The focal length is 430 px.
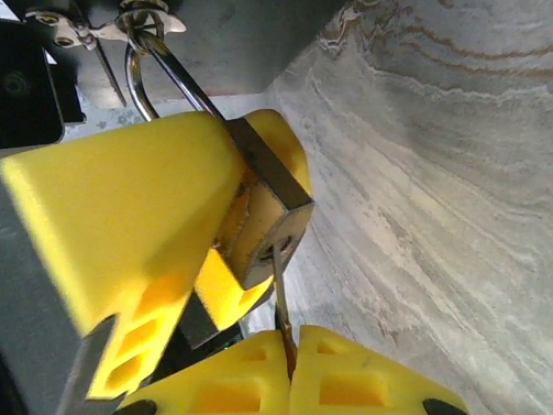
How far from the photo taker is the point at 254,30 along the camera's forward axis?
13.2cm

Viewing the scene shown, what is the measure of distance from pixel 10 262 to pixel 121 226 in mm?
20

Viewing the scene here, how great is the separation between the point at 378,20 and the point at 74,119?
0.374 feet

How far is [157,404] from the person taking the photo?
65 millimetres

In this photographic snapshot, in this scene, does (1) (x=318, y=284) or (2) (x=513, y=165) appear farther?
(1) (x=318, y=284)

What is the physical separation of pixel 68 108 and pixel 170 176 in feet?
0.342

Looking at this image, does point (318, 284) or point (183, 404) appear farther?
point (318, 284)

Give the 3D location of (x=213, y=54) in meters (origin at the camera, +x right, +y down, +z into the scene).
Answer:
(-0.022, -0.054, 0.149)

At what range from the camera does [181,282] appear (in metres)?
0.078

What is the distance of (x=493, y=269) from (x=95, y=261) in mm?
68

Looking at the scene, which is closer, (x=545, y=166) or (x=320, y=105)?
(x=545, y=166)

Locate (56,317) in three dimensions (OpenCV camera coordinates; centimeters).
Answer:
(-3.3, 1.6, 6.5)

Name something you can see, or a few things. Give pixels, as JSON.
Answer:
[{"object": "tiny silver key", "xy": [280, 288]}]

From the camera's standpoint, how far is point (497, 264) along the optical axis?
77 millimetres

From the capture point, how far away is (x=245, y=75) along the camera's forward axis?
0.608 ft

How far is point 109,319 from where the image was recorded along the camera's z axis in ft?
0.212

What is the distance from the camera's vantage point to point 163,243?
68 mm

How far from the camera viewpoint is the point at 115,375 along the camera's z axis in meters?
0.083
